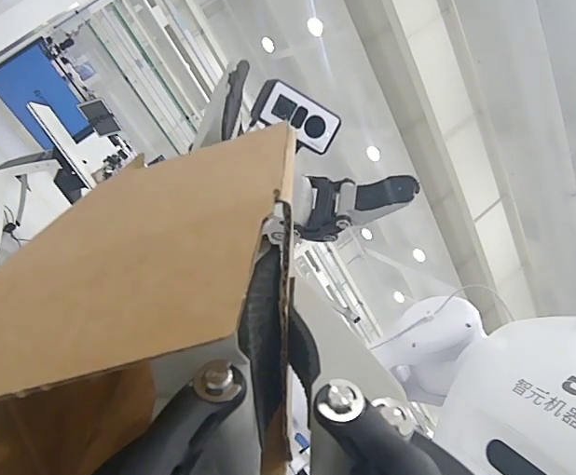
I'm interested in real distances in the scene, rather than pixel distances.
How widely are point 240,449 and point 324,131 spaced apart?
305mm

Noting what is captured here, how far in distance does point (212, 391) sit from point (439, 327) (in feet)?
1.617

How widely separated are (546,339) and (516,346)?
0.027m

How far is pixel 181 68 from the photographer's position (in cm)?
634.3

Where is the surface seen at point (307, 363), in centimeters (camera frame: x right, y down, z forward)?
(0.5, 2.9, 10.1)

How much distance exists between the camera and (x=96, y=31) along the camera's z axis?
5.840 meters

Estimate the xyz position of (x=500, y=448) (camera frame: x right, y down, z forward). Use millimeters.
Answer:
(176, 174, 351)

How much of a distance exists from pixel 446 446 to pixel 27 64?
5766mm

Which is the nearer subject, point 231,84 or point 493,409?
point 231,84

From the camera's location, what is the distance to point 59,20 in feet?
15.346

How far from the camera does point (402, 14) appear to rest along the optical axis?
433.6 centimetres

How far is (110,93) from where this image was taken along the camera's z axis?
6.013 m

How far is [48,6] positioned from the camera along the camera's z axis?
4.515m

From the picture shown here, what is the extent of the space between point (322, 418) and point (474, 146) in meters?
5.305

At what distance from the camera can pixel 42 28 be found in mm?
4611

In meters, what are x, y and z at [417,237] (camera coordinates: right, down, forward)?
(1.803, -0.002, 6.273)

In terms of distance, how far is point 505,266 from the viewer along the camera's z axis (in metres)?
5.416

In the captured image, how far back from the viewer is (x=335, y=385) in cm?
8.8

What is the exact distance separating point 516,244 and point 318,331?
5913mm
